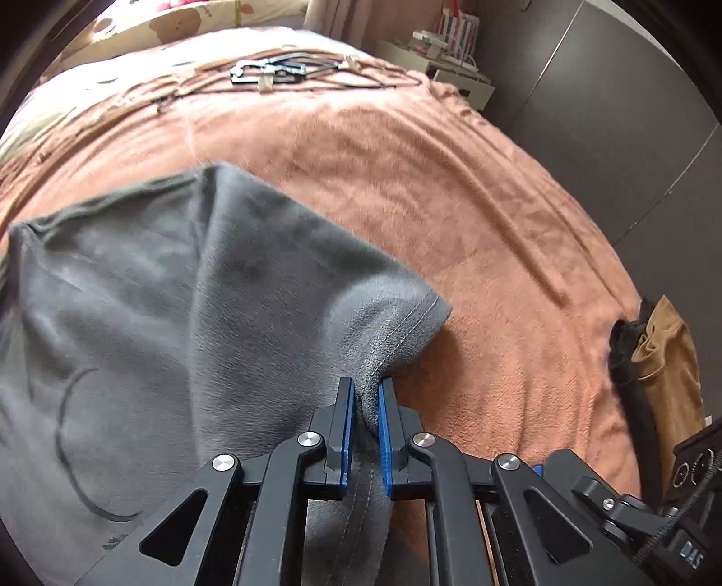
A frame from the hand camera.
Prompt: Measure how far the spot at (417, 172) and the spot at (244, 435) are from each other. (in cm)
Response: ~21.1 cm.

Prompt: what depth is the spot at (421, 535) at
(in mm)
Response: ~106 mm.

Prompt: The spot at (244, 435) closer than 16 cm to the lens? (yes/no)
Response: Yes.

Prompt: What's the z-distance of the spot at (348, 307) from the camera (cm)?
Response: ~13.7 cm.

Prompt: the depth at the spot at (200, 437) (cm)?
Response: ~10.3 cm.

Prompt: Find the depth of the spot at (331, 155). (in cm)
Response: ~18.3 cm.

